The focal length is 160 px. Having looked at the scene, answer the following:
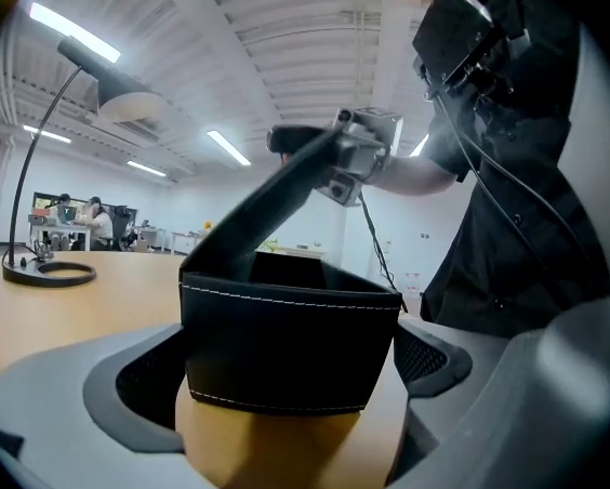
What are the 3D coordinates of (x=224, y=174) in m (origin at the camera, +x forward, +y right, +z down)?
(4.210, -2.319, -2.034)

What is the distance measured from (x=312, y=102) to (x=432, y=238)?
3724 mm

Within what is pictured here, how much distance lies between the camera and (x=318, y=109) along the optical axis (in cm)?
220.2

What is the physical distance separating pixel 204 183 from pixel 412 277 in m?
6.14

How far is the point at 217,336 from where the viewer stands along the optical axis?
0.234 ft

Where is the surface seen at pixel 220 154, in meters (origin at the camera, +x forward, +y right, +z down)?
(3.703, -2.236, -2.419)

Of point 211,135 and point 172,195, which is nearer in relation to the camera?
point 211,135

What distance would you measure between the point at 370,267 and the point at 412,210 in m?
1.68

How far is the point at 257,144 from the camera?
333.2 centimetres

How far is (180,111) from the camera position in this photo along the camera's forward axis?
2.01 metres

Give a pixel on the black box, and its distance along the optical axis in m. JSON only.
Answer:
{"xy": [289, 347], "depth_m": 0.075}

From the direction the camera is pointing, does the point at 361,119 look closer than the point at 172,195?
Yes

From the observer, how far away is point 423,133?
2.24 metres

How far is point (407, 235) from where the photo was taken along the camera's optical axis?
341.8 cm

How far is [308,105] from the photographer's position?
211.9 cm

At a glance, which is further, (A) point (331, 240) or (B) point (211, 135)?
(A) point (331, 240)

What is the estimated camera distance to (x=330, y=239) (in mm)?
3723

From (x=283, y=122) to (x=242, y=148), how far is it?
148.8cm
